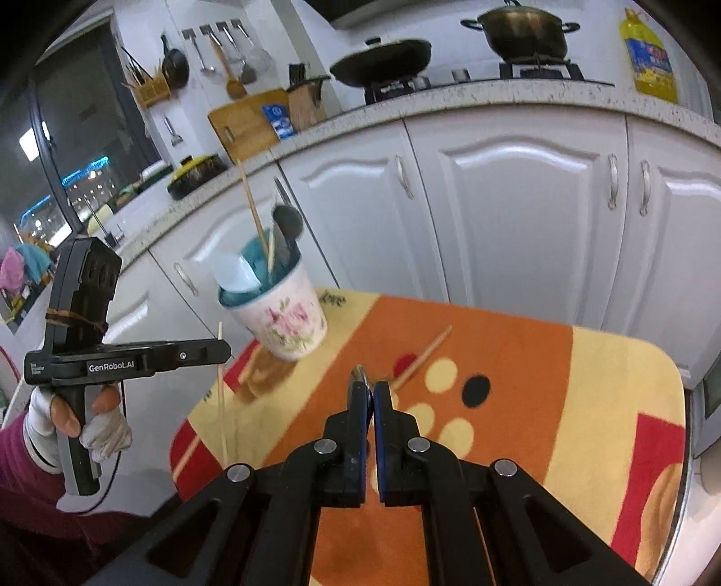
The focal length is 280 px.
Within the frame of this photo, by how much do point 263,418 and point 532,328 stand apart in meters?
0.328

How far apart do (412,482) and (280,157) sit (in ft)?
2.875

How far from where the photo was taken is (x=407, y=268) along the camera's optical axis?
0.787m

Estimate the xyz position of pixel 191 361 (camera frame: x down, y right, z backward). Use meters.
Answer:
(0.031, -0.127, -0.176)

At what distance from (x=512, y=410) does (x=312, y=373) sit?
9.05 inches

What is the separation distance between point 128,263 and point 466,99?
77.3 cm

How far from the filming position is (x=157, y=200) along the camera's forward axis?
86.2 centimetres

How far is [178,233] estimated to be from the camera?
564mm

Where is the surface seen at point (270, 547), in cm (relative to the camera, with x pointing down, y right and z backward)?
(4.8, -1.9, -4.1)

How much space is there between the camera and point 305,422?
28.2 cm

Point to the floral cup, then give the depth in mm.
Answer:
(282, 325), 315 mm

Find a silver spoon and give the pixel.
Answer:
(359,373)

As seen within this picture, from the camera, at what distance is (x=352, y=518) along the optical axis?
0.627 ft

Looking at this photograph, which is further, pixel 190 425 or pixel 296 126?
pixel 296 126

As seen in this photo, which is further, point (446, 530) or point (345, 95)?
point (345, 95)

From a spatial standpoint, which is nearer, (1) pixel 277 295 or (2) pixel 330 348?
(1) pixel 277 295

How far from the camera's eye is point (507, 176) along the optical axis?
428mm

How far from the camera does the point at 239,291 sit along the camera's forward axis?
0.341 m

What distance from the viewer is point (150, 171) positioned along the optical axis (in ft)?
2.657
